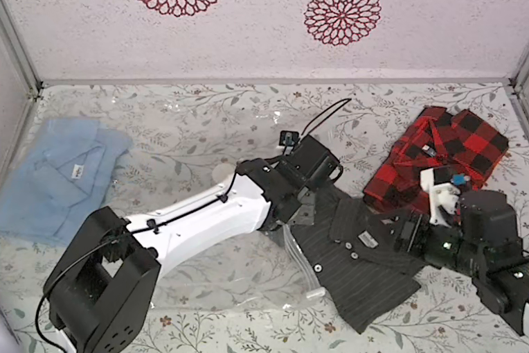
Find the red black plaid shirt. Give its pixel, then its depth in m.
(464, 136), 1.089 m
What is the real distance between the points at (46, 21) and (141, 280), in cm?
83.9
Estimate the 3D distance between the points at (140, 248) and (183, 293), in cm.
45.1
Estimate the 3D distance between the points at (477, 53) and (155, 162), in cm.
79.4
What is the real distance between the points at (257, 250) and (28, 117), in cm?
66.2
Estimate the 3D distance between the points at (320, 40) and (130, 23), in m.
0.44
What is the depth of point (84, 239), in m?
0.51
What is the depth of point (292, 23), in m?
1.16
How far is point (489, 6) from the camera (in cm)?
113.0
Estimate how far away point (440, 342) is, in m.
0.86
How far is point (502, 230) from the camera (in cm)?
63.3
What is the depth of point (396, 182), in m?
1.04
